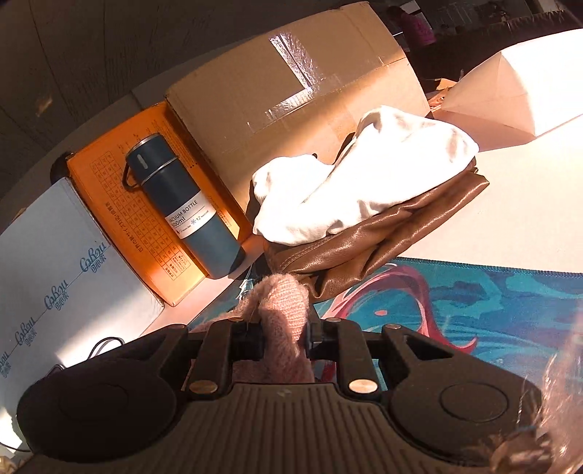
By my estimate, the point at column 247, row 157 is three hundred eighty-seven millimetres from the camera.
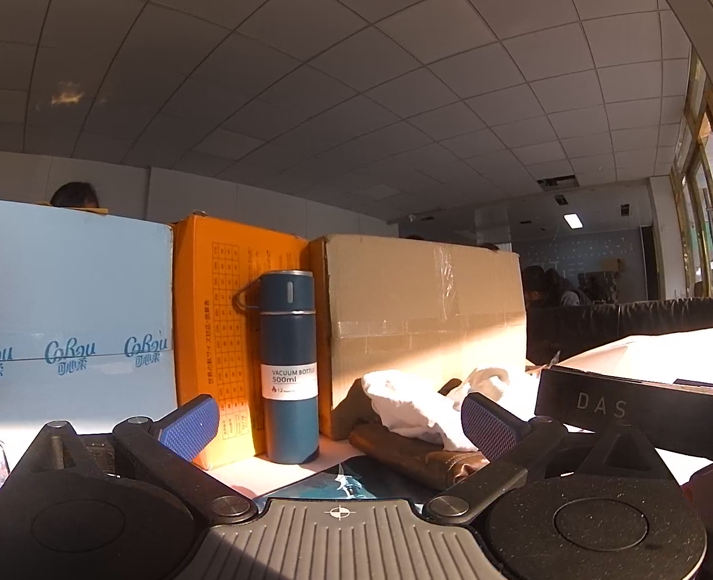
By my estimate, the point at column 494, row 266 is six hundred fifty millimetres from the camera.
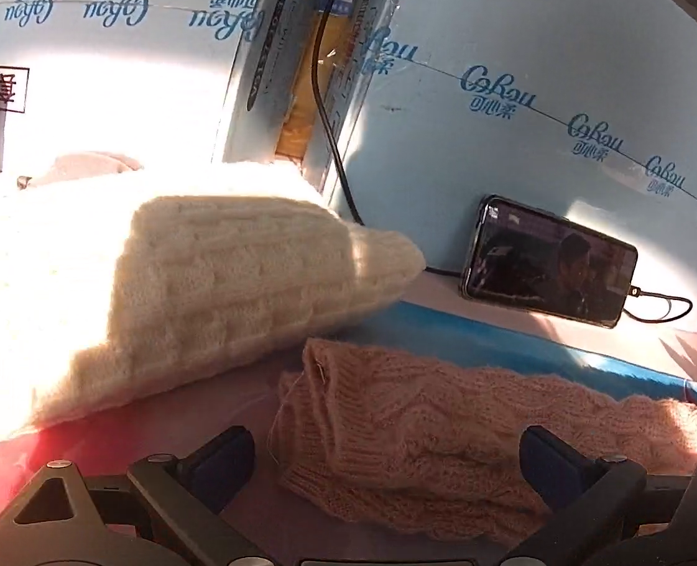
By my estimate, the point at column 85, row 271 is one hundred thirty-seven millimetres from the camera.
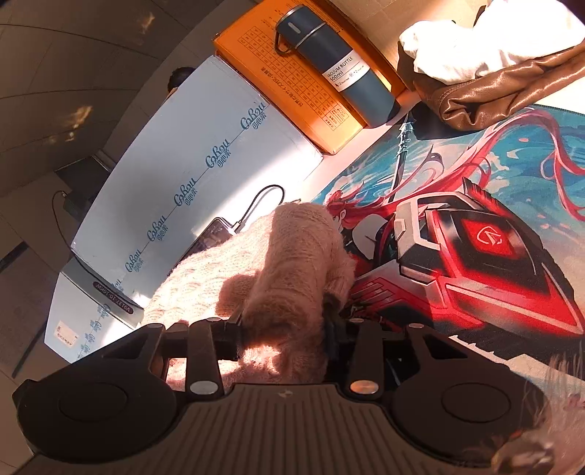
By my estimate, the point at column 155, row 78 is three thousand two hundred sixteen millimetres from the camera.
